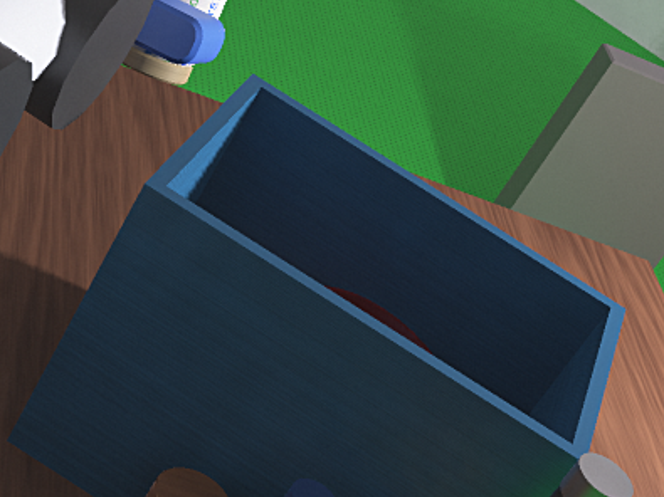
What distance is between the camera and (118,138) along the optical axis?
1398 millimetres

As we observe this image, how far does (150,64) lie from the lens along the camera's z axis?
1175mm

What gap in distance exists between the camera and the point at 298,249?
114.3cm

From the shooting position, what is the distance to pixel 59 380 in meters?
1.01

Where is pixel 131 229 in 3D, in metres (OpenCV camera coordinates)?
(-0.118, -0.011, 0.949)

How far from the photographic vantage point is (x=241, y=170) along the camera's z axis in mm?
1129

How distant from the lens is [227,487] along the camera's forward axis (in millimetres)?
1009

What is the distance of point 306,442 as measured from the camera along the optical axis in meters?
0.98

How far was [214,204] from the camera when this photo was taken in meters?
1.15

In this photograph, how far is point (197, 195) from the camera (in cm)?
113.1

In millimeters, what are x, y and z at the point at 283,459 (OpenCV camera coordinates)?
(-30, 129, 988)
